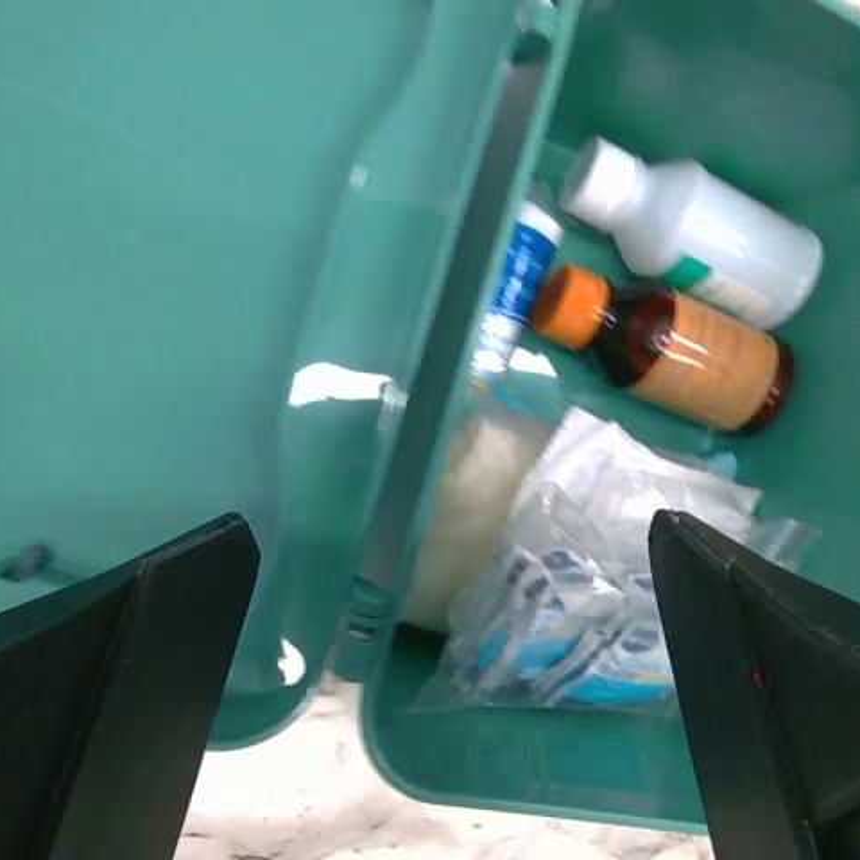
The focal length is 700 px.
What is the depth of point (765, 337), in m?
0.27
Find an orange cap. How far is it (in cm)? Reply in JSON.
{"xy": [576, 294], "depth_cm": 25.1}
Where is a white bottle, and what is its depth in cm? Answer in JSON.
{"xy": [683, 228], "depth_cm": 25.4}
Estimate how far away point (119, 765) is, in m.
0.09
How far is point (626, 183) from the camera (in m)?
0.26
